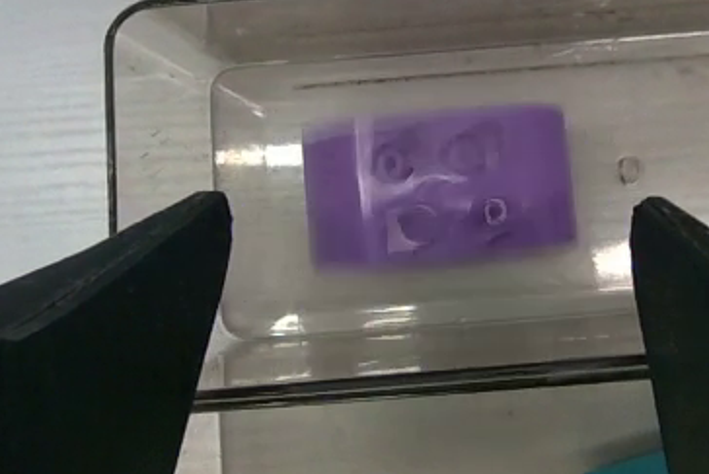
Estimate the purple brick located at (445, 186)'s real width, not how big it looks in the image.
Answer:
0.040 metres
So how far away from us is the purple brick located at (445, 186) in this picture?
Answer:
0.203 metres
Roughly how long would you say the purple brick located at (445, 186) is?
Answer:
0.071 metres
